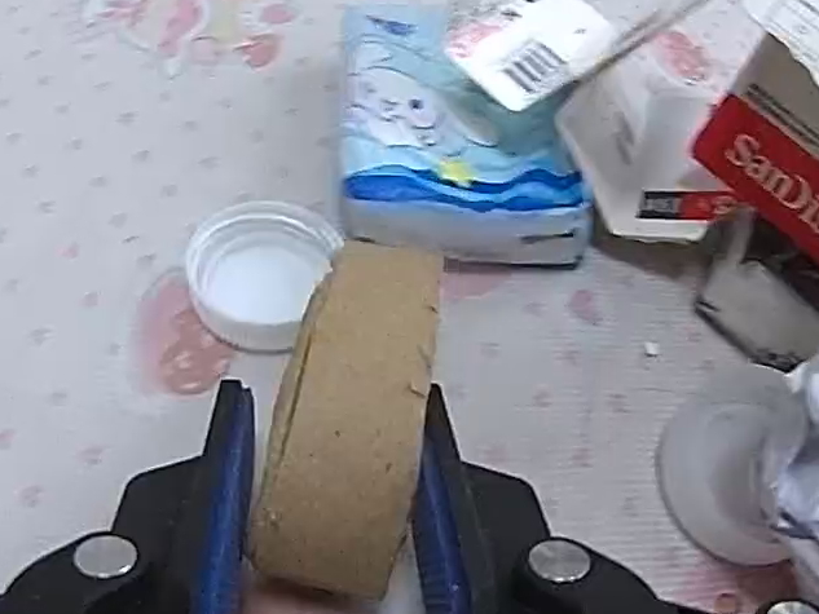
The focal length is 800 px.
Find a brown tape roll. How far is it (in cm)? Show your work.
Position in the image: (351, 402)
Edges: (276, 402), (421, 430)
Size in pixels = sqrt((421 - 276)**2 + (430 - 402)**2) = 148 px
Physical size ~ 2.0 cm
Depth = focal length * physical size / size in pixels = 800 * 2.0 / 148 = 10.8 cm
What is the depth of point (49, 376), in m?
0.138
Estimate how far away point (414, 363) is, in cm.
10.6
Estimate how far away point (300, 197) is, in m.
0.177
